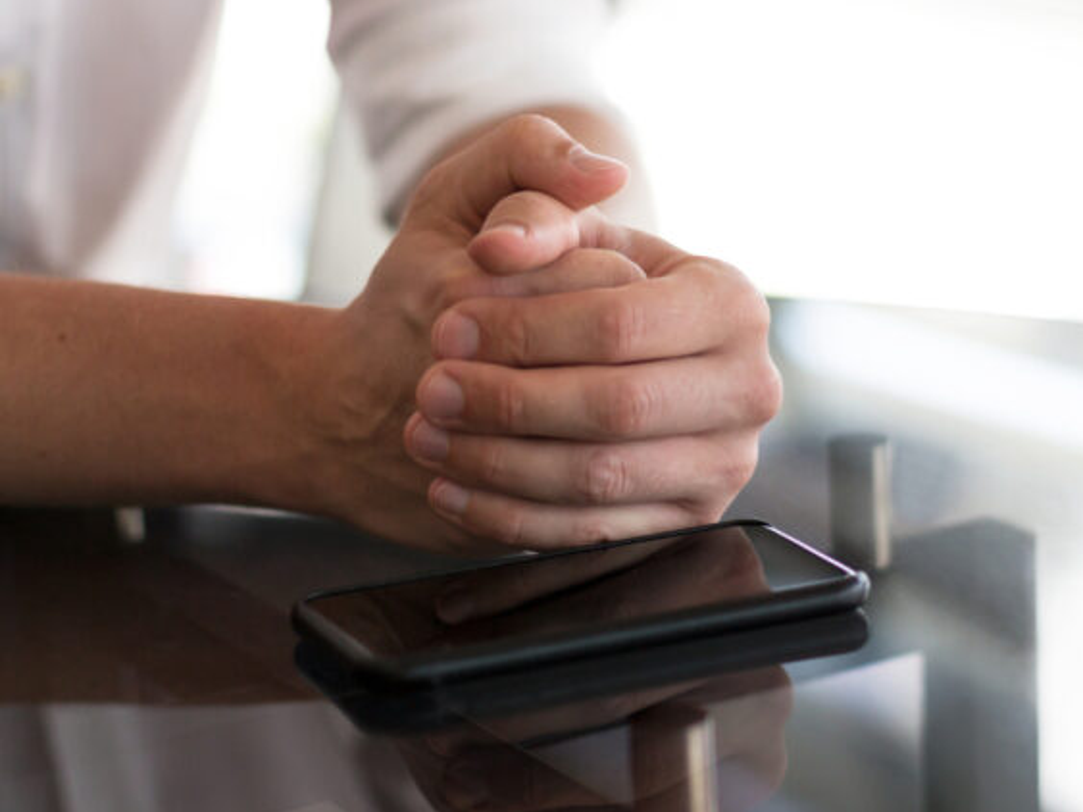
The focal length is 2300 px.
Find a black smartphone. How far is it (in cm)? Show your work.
Location: (576, 603)
Edges: (304, 637), (858, 574)
Apparent size = √((858 − 304)² + (637 − 574)²) = 558 px
Actual size ≈ 13.5 cm
Depth = focal length × actual size ÷ apparent size = 2300 × 13.5 ÷ 558 = 55.6 cm
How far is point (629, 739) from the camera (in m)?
0.499
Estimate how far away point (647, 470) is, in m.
0.629
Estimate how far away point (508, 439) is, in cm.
63.3
